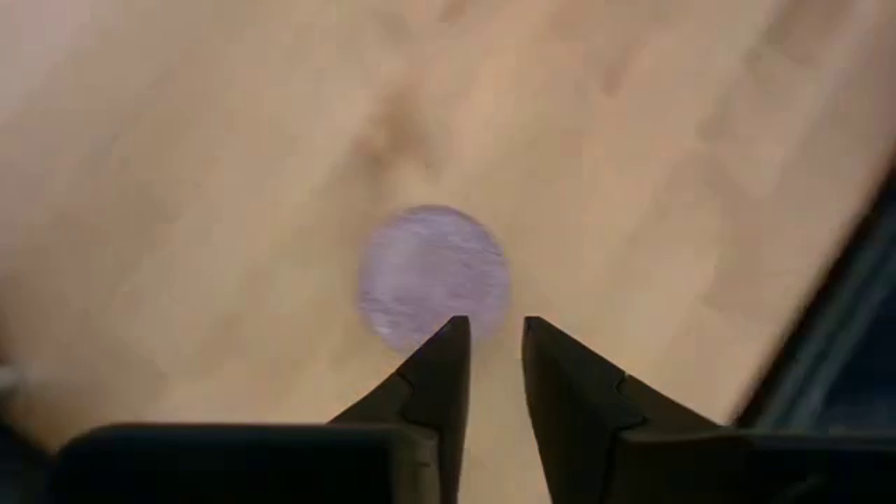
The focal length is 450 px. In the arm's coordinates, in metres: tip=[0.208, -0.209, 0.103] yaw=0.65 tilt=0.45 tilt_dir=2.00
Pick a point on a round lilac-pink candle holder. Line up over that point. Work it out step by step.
Round lilac-pink candle holder: pixel (430, 275)
Spot straight below the gripper: (449, 316)
Gap right in the image ≈ -0.011 m
Gap up in the image ≈ 0.018 m
Image right, in the arm's axes = (cos(yaw), sin(yaw)) = (cos(0.65), sin(0.65)) = (0.796, 0.605)
Image up, in the arm's axes = (-sin(yaw), cos(yaw)) = (-0.605, 0.796)
Move = gap right × image right + gap up × image up = -0.011 × (0.796, 0.605) + 0.018 × (-0.605, 0.796) = (-0.020, 0.008) m
Goal = tip + move = (0.208, -0.209) + (-0.020, 0.008) = (0.188, -0.201) m
Distance to move = √((-0.020)² + 0.008²) = 0.022 m
Lined up before the move (within 0.02 m)? 0.022 ≥ 0.02, so no
